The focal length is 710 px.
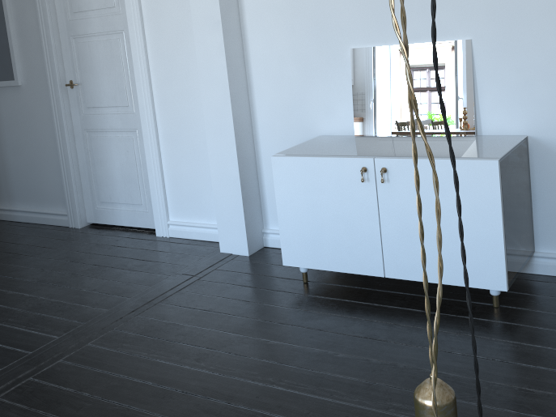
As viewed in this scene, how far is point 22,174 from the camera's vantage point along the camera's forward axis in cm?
587

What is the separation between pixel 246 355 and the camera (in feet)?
10.7

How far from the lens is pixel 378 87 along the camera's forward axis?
13.0 ft

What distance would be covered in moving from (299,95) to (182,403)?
2.02 metres

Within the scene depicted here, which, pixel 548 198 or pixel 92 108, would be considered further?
pixel 92 108

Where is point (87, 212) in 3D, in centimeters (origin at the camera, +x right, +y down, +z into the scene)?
(-150, 3, 564)

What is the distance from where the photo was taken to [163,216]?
5.11 m

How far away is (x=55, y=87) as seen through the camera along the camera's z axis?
17.5 feet

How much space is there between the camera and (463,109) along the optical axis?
3.72 metres

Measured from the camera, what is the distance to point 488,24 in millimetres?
3561

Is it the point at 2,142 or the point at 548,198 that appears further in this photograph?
the point at 2,142

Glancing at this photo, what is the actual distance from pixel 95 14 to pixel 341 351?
3.16m

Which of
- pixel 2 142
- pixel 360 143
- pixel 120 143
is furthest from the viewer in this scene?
pixel 360 143

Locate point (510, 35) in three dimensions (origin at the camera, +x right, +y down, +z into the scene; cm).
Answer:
(117, -87, 352)

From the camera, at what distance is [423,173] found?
338 centimetres

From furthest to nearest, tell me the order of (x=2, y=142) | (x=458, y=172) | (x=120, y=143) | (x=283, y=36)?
(x=2, y=142)
(x=120, y=143)
(x=283, y=36)
(x=458, y=172)

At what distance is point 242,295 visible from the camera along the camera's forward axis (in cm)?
396

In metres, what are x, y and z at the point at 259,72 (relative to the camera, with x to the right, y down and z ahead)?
(-0.12, -0.84, 4.37)

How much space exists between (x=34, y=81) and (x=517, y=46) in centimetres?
369

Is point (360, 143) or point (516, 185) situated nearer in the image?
point (360, 143)

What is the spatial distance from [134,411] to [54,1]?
137 inches

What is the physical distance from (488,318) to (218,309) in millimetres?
1338

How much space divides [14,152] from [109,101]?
3.88ft
